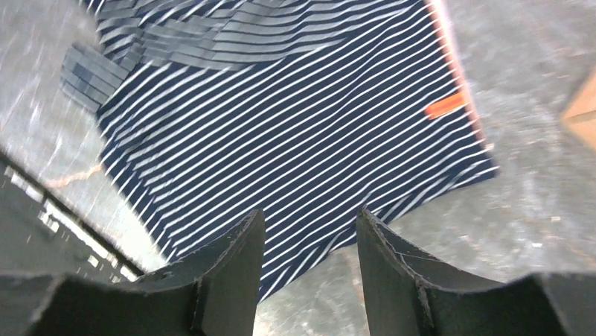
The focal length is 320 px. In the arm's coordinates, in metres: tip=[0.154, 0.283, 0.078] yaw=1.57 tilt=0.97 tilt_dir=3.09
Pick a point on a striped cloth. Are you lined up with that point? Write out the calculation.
Striped cloth: at (277, 106)
Spot straight below the gripper: (304, 212)
Offset right in the image ≈ -0.019 m
Offset up in the image ≈ 0.073 m
Image right, in the arm's axes = (cos(yaw), sin(yaw)) = (cos(1.57), sin(1.57)) = (0.001, 1.000)
Image up, in the arm's axes = (-sin(yaw), cos(yaw)) = (-1.000, 0.001)
Move = offset right · image right + offset up · image up = -0.019 · (0.001, 1.000) + 0.073 · (-1.000, 0.001) = (-0.073, -0.019) m
New position = tip + move = (0.154, 0.283) + (-0.073, -0.019) = (0.081, 0.264) m
Distance to move = √((-0.073)² + (-0.019)²) = 0.075 m
Lined up (within 0.02 m)? 0.075 ≥ 0.02, so no
